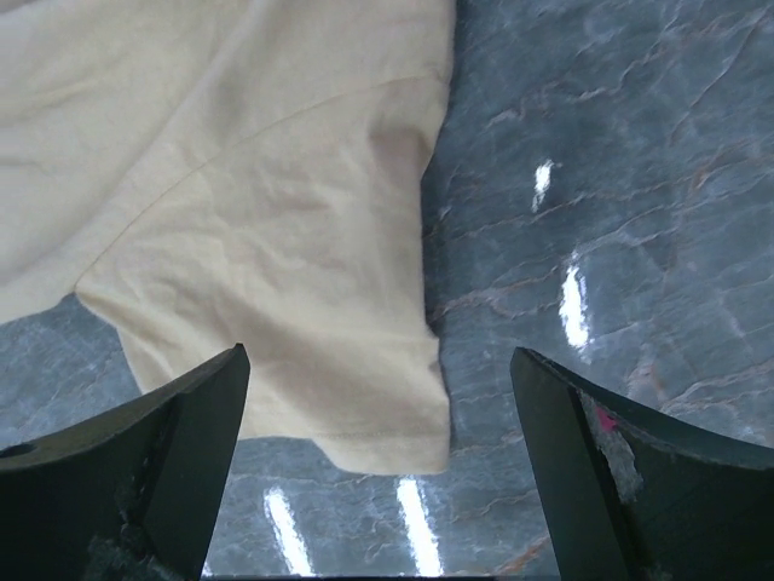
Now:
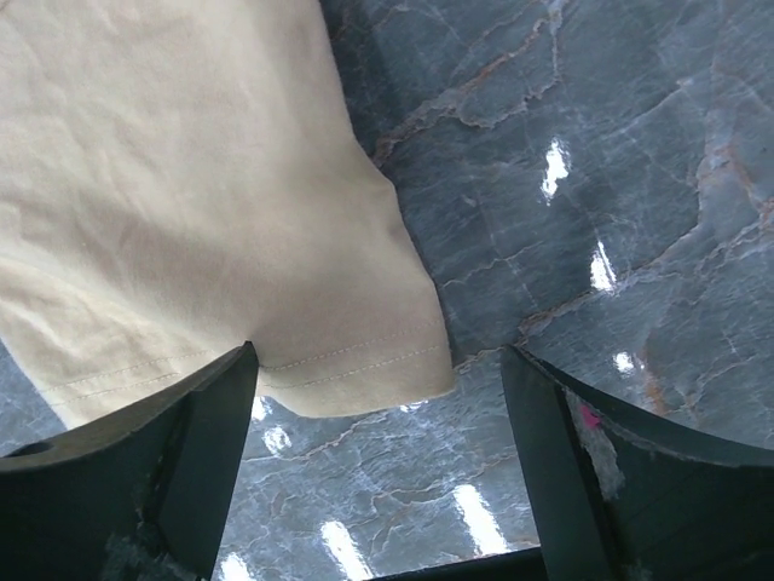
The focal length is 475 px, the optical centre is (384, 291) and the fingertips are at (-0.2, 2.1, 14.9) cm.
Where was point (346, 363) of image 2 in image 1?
[381, 442]
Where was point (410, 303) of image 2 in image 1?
[431, 409]
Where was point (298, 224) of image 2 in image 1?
[366, 342]
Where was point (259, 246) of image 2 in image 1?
[336, 350]
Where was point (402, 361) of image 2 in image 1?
[417, 447]
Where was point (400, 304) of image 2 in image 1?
[424, 409]
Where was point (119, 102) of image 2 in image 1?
[264, 241]
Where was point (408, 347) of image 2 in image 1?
[423, 438]
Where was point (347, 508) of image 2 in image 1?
[354, 525]
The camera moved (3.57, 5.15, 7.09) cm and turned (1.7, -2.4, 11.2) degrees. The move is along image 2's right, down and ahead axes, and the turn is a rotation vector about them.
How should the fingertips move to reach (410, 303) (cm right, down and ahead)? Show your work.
In image 1: (431, 409)
Lens distortion: small
With the camera's turn undone = (431, 409) rotated by (-1.7, 2.4, -11.2) degrees = (475, 411)
Parallax in y = 411 - 303 = 108 px
Pixels from centre = 411 - 291 = 120 px
Depth = (focal length * move down - pixels from centre * move ahead) / parallax = (475 * 5.15 - 120 * 7.09) / 108 = (2446.25 - 850.8) / 108 = 1595.45 / 108 = 14.8 cm
Right of the camera = (x - centre x) * depth / focal length = (410 - 384) * 14.8 / 475 = 0.8 cm
Down from the camera = (y - centre y) * depth / focal length = (303 - 291) * 14.8 / 475 = 0.4 cm
From the fingertips = (right, down, depth) - fingertips = (0.8, 0.4, 14.8) - (-0.2, 2.1, 14.9) = (1.0, -1.7, -0.1) cm
Between the fingers? maybe
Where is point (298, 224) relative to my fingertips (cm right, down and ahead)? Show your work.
In image 1: (366, 342)
Lens distortion: small
With the camera's turn undone = (366, 342) rotated by (-1.7, 2.4, -11.2) degrees = (397, 357)
Parallax in y = 357 - 224 = 133 px
Pixels from centre = 357 - 291 = 66 px
Depth = (focal length * move down - pixels from centre * move ahead) / parallax = (475 * 5.15 - 66 * 7.09) / 133 = (2446.25 - 467.94) / 133 = 1978.31 / 133 = 14.9 cm
Right of the camera = (x - centre x) * depth / focal length = (298 - 384) * 14.9 / 475 = -2.7 cm
Down from the camera = (y - centre y) * depth / focal length = (224 - 291) * 14.9 / 475 = -2.1 cm
From the fingertips = (right, down, depth) - fingertips = (-2.7, -2.1, 14.9) - (-0.2, 2.1, 14.9) = (-2.5, -4.2, 0.0) cm
Between the fingers? no
